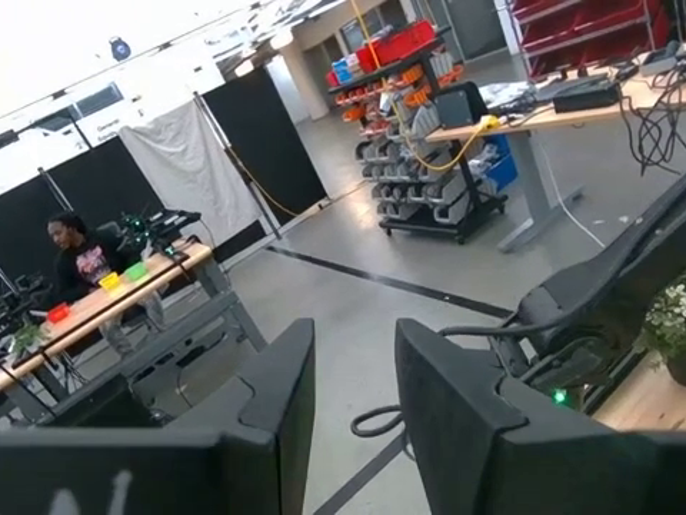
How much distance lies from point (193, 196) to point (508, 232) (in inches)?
126.94

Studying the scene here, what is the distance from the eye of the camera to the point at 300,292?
3677 millimetres

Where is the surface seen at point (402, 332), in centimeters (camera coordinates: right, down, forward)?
(1.3, 1.6, 10.0)

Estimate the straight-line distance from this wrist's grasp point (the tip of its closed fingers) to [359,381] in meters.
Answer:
2.35

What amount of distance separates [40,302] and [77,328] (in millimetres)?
770

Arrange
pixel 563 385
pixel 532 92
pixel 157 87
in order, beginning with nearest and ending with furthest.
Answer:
pixel 563 385
pixel 532 92
pixel 157 87

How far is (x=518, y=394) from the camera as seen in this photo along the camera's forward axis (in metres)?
0.07

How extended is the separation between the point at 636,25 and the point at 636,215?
252.6 centimetres

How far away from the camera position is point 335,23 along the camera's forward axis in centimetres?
565.2

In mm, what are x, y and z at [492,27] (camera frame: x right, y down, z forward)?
(1739, -2685, 5514)

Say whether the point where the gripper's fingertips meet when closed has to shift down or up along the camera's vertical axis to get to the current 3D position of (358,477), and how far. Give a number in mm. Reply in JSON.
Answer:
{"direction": "down", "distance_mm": 849}

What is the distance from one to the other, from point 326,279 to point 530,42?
3.50 m

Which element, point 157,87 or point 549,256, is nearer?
point 549,256

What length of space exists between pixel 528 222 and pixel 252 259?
3.00 metres

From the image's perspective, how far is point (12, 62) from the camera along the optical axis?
4047 millimetres

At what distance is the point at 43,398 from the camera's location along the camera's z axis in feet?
9.14

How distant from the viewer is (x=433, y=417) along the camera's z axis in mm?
81

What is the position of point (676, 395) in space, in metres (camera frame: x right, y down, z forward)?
(0.426, 0.177, 0.612)

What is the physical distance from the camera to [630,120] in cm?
177.7

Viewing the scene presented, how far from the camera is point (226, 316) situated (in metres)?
2.98

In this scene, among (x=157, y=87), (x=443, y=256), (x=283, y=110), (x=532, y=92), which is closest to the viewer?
(x=532, y=92)

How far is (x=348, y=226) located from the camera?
4.54 m

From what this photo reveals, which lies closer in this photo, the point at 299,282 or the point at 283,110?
the point at 299,282

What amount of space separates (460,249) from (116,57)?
12.779 ft

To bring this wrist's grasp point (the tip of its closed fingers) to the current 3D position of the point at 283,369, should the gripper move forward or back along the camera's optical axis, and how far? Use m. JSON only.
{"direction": "back", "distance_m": 0.033}

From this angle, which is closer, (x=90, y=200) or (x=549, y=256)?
(x=549, y=256)

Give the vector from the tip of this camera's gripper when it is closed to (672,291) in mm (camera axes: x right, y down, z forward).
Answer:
(355, 17, 412)
